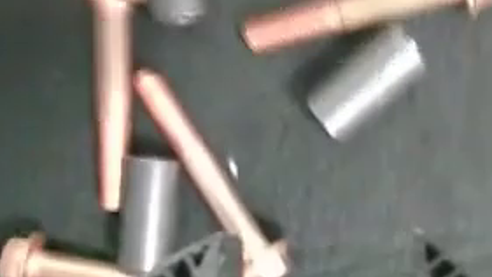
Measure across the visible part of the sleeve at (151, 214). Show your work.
True size ≈ 1.7 cm
Edge pixels: (122, 211), (176, 218)
Apparent size = √((176 − 122)² + (218 − 211)²) = 54 px
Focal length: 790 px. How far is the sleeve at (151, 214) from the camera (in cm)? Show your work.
Depth = focal length × true size / apparent size = 790 × 1.7 / 54 = 24.9 cm
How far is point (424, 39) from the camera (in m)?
0.252
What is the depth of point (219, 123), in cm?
26.6
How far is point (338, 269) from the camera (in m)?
0.252
